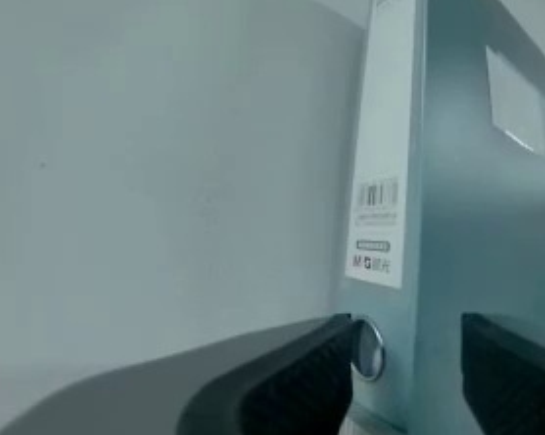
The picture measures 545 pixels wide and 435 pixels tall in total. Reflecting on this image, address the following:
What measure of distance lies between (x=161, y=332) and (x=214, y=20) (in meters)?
0.180

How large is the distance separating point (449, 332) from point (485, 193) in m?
0.069

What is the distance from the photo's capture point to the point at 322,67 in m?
0.198

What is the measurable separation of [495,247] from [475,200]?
0.098 ft

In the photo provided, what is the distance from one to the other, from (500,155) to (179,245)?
0.592 ft

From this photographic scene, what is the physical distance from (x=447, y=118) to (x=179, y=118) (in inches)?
5.61

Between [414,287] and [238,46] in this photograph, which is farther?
[238,46]

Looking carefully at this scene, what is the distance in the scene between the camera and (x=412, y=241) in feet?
0.372

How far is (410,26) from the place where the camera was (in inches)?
4.61

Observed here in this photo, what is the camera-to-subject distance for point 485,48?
12.5cm

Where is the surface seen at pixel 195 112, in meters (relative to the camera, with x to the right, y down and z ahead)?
(-0.046, -0.058, 0.173)

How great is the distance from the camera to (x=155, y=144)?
0.167 meters

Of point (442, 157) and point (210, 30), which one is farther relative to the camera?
point (210, 30)

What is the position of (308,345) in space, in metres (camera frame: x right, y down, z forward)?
(0.008, 0.035, 0.080)

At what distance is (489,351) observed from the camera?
2.70 inches

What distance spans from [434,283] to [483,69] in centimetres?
12.2

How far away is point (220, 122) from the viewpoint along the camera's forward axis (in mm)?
178

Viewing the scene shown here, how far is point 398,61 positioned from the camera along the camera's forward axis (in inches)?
4.55

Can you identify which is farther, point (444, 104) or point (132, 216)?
point (132, 216)

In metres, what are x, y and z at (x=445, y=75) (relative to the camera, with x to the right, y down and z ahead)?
(0.075, -0.066, 0.109)

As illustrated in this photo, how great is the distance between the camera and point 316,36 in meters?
0.196
